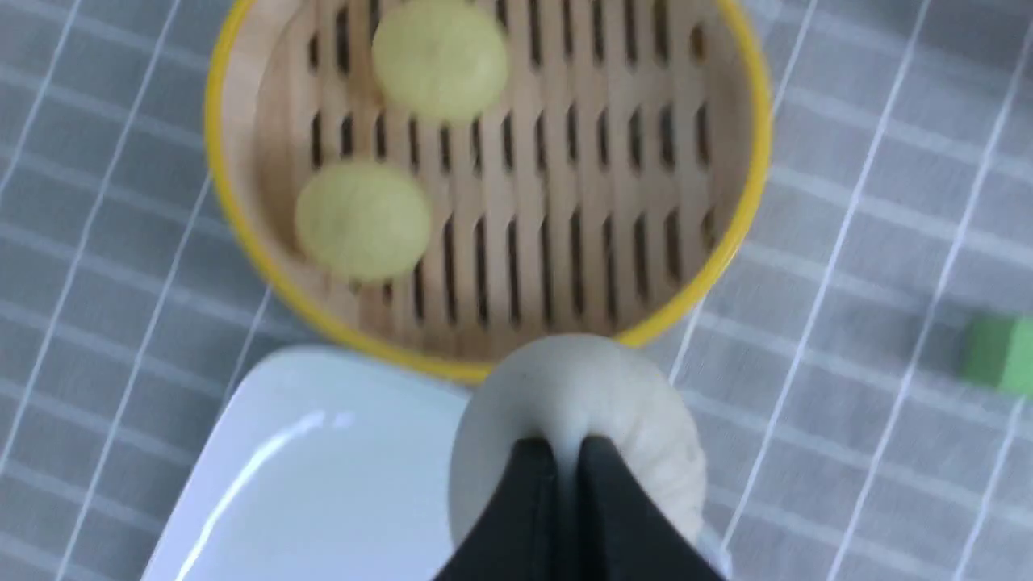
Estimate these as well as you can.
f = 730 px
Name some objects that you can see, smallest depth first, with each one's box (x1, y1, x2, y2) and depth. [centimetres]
green block: [962, 315, 1033, 395], 30.4 cm
bamboo steamer basket: [205, 0, 771, 383], 32.0 cm
white plate: [142, 347, 467, 581], 33.8 cm

